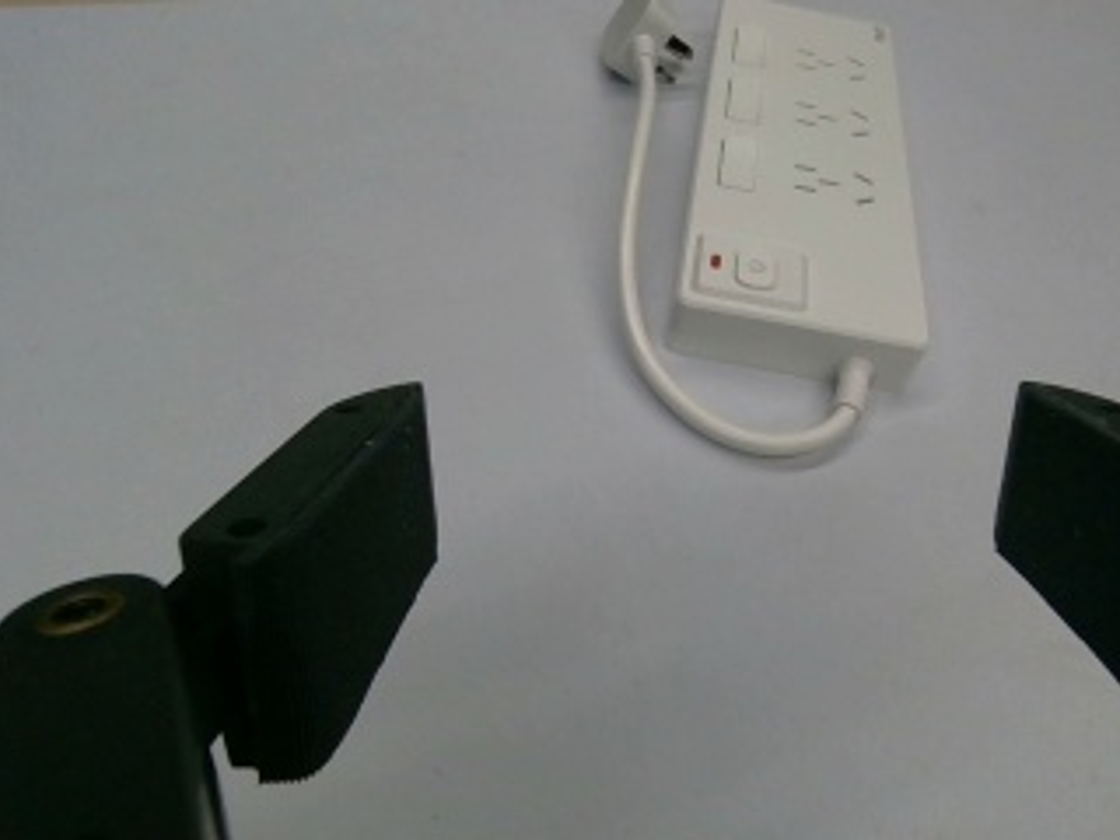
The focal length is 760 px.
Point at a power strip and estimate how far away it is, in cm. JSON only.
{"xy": [799, 299], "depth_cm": 25.2}
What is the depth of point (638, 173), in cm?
27.8
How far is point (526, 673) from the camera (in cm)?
19.5
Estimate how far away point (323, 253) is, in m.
0.268
